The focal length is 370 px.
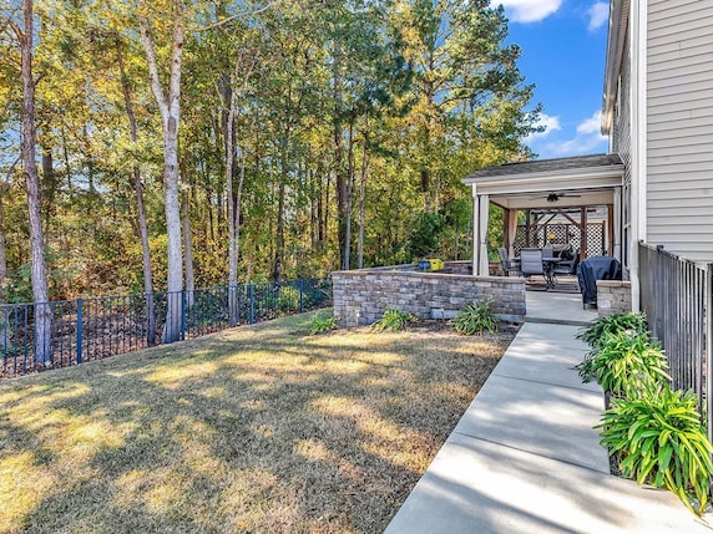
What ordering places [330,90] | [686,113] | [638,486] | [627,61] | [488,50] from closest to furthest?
[638,486]
[686,113]
[627,61]
[330,90]
[488,50]

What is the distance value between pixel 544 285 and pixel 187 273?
10103 mm

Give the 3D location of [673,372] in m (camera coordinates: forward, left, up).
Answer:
(2.78, -2.47, -0.82)

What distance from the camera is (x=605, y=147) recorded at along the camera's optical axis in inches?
641

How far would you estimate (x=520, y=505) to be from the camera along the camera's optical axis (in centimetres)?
196

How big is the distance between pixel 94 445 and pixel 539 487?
325 centimetres

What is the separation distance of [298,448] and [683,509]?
2306mm

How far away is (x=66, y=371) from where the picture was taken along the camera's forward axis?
18.2ft

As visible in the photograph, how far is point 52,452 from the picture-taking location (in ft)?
9.60

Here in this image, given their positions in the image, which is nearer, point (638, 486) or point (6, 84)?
point (638, 486)

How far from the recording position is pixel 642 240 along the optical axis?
4.75 metres

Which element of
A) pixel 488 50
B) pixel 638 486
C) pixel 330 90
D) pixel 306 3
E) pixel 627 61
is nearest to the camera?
pixel 638 486

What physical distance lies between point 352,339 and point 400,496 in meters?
3.81

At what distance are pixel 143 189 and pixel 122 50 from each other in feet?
12.3

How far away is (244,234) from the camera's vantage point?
12.1 meters

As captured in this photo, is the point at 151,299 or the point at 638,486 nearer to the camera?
the point at 638,486

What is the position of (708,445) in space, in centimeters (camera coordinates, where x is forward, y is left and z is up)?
(190, -188, -95)

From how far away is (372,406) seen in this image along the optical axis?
11.1ft

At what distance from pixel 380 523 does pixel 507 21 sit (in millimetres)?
18053

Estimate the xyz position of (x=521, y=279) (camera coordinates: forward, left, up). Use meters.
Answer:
(5.69, -2.59, -0.19)

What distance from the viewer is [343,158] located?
13146mm

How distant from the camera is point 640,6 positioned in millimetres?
4609
